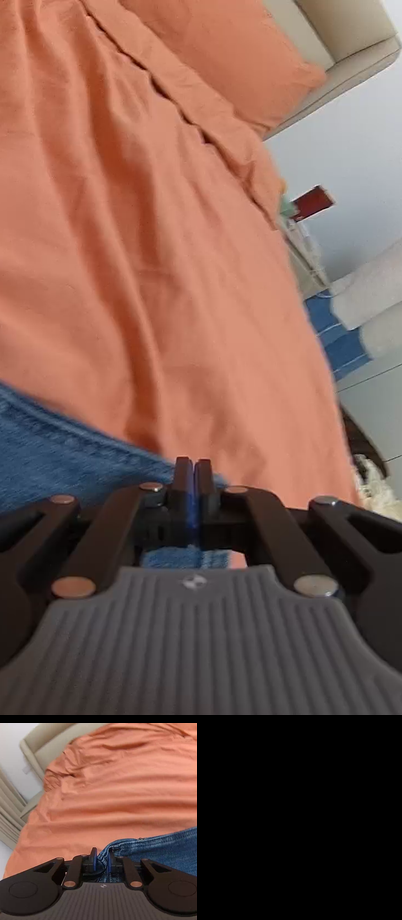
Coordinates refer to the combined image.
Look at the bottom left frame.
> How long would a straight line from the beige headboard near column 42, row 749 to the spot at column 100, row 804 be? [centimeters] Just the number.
97.0
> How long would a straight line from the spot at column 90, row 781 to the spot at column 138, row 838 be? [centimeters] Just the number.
30.4
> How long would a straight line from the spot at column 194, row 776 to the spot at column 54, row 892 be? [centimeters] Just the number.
33.7
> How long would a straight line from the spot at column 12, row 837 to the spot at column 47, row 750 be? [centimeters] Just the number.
86.7
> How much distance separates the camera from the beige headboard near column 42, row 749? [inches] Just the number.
30.8
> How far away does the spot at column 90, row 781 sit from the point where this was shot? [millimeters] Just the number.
402
